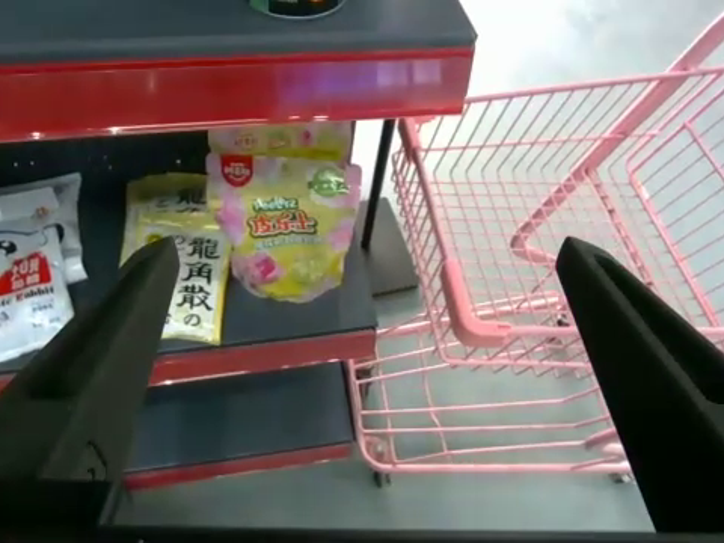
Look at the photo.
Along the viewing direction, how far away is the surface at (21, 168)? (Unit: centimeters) It's 66 centimeters away.
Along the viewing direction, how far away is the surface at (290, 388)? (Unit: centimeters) It's 100 centimeters away.
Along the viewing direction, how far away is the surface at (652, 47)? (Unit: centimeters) It's 212 centimeters away.
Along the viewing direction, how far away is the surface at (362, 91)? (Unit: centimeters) It's 31 centimeters away.
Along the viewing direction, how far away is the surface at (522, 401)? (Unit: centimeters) It's 116 centimeters away.
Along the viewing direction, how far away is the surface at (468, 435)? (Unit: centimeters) It's 109 centimeters away.
